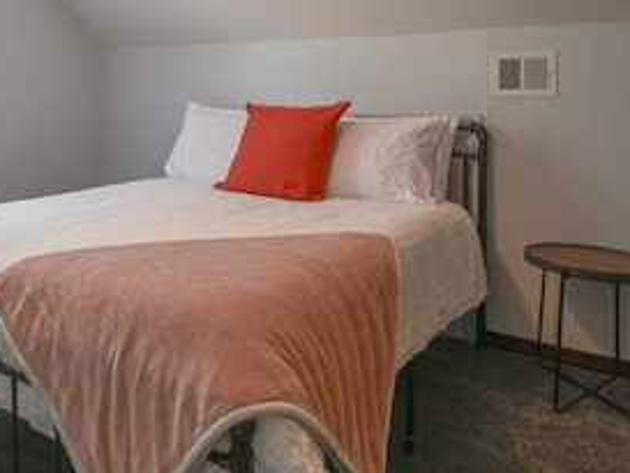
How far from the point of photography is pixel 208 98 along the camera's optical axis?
13.1 ft

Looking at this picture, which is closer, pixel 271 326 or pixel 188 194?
pixel 271 326

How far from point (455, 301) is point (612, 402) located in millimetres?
698

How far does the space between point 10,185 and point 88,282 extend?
258 cm

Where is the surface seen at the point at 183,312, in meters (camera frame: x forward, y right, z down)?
(1.46, -0.28, 0.16)

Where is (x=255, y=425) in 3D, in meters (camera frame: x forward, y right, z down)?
(1.36, -0.12, 0.35)

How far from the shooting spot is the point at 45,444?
2208 millimetres

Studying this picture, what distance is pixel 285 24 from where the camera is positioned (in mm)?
3619

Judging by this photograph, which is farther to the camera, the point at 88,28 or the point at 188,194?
the point at 88,28

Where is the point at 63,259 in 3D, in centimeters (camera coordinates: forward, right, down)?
(175, -65, 6)

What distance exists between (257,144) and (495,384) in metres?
1.35

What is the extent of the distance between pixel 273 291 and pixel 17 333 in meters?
0.62

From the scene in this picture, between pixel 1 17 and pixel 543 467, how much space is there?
330 centimetres

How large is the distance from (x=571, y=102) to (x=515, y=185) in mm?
405

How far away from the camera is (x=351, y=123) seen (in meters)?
3.22

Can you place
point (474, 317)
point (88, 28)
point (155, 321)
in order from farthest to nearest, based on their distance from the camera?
point (88, 28)
point (474, 317)
point (155, 321)

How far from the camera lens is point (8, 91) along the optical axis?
3.72 metres

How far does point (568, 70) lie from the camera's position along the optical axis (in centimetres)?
319

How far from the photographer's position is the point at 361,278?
1957mm

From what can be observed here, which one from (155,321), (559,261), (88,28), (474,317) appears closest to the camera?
(155,321)

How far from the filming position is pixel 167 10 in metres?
3.79

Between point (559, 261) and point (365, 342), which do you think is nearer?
point (365, 342)

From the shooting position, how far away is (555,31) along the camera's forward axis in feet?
10.5
